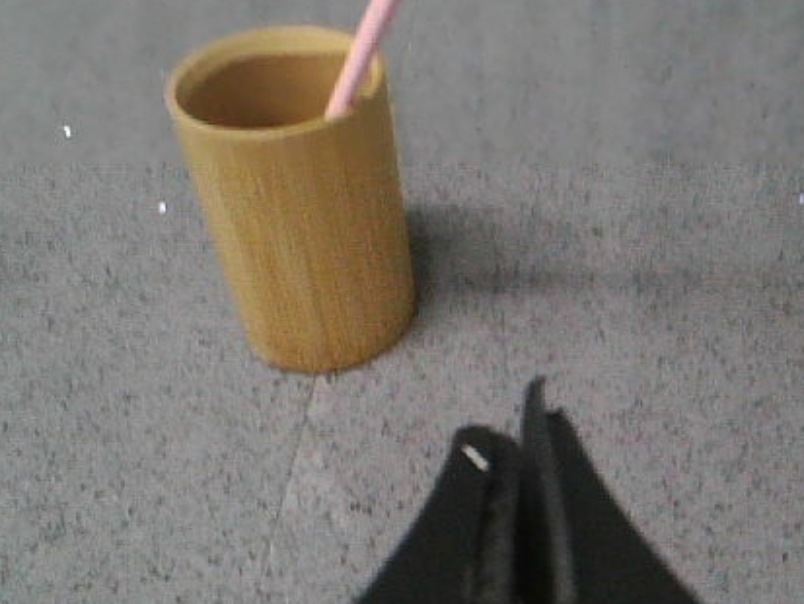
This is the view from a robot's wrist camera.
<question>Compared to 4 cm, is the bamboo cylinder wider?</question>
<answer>yep</answer>
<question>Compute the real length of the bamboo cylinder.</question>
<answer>14.5 cm or so.</answer>
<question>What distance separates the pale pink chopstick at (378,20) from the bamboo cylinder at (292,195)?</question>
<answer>Somewhere around 7.9 cm.</answer>
